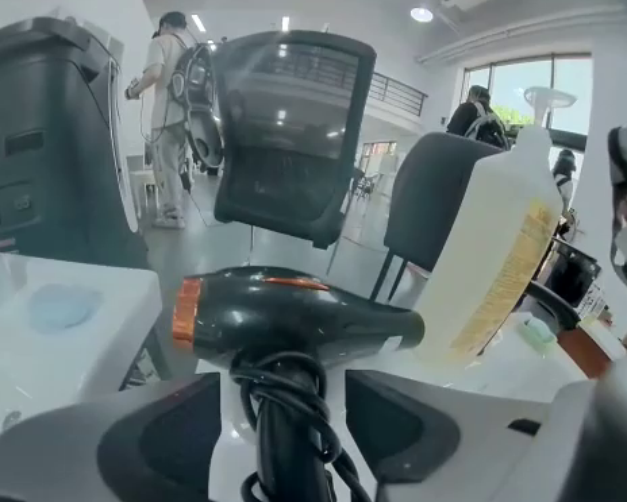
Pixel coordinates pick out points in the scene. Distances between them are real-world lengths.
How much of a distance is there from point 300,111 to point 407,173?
373 mm

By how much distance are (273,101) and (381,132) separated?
22.104ft

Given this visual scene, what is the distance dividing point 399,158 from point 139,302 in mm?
7216

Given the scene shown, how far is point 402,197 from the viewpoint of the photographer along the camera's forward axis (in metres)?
0.661

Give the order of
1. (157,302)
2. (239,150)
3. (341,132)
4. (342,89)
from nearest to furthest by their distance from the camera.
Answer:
(157,302)
(342,89)
(341,132)
(239,150)

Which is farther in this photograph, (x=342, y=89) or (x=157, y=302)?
(x=342, y=89)

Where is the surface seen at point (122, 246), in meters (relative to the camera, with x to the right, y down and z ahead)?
(-0.769, -0.039, 0.623)

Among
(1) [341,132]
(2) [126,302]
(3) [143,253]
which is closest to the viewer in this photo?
(2) [126,302]

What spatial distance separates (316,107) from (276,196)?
312mm

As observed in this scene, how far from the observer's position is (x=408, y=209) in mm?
655

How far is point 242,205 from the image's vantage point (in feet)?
2.349

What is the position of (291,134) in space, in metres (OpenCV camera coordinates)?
(-0.062, -0.364, 0.592)

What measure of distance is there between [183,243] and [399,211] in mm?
1468

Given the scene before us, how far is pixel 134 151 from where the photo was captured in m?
1.461

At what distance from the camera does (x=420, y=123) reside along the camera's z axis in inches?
218.28

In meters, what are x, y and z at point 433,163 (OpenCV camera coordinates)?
(0.351, -0.259, 0.546)

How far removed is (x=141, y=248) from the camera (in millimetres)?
845

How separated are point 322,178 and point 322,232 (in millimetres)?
178

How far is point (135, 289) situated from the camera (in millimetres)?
166

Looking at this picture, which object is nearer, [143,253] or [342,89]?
[342,89]

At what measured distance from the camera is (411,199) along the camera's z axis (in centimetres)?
63.5

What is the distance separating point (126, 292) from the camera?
15.9cm
